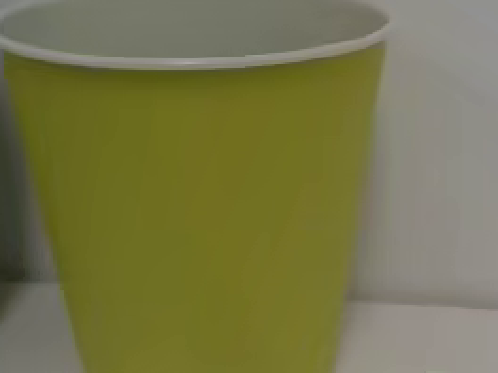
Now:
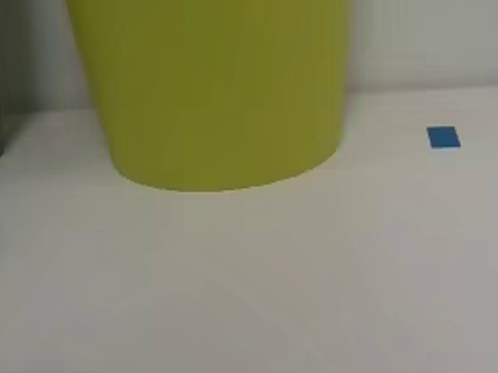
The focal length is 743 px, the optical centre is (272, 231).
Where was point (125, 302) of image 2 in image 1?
out of view
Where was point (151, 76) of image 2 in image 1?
[131, 348]
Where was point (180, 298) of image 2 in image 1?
out of view
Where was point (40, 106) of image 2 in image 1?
[28, 277]
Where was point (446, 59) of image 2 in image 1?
[454, 276]
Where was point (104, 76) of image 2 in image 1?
[84, 328]
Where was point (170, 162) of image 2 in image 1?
out of view
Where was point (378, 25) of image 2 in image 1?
[385, 238]
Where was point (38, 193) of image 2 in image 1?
out of view
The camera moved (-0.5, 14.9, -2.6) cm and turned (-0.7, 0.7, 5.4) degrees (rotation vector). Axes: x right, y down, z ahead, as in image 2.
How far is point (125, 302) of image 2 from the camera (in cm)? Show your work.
In image 1: out of view, so can't triangulate
Depth by eye ≈ 34.5 cm
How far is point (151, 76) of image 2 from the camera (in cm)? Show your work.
In image 1: (131, 348)
Lens distortion: small
With the camera's turn undone = (131, 348) rotated by (0.7, -0.7, -5.4) degrees = (133, 352)
Parallax in y = 352 - 76 = 276 px
Pixels from centre = 352 - 231 = 121 px
Depth = (focal length × move down - pixels from centre × move ahead) / parallax = (743 × 14.9 - 121 × (-2.6)) / 276 = (11070.7 - (-314.6)) / 276 = 11385.3 / 276 = 41.3 cm
